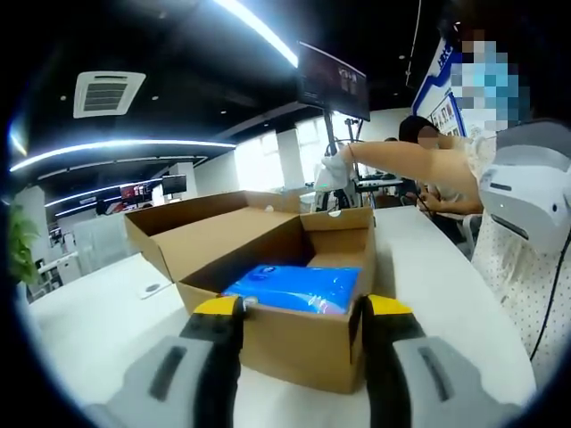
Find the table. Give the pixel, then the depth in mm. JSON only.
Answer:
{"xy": [437, 276], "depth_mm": 219}

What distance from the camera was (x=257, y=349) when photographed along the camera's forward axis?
11.0 centimetres

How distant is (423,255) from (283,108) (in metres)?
4.28

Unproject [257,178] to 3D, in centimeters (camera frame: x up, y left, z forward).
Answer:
(106.2, 116.9, 510.3)

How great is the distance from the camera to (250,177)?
5157mm

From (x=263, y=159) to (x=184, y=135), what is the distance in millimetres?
2286

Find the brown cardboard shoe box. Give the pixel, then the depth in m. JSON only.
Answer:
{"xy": [294, 343], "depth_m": 0.093}

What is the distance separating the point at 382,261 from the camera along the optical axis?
31.9cm

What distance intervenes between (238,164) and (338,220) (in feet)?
17.85

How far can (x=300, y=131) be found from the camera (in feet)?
15.24

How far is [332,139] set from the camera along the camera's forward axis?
93.0cm

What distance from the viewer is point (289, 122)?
4.56 metres

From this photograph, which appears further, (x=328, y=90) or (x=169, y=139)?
(x=169, y=139)

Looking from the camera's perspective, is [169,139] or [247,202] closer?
[247,202]

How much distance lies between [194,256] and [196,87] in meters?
3.11

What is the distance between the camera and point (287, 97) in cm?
337.3

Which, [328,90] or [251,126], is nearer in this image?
[328,90]

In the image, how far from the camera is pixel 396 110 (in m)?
3.68

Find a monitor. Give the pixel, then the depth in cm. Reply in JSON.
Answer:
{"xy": [333, 82], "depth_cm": 77.9}

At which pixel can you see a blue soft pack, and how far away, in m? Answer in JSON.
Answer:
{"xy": [294, 287], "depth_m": 0.168}

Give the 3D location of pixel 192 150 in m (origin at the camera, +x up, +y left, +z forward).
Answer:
(1.903, 3.061, 4.504)
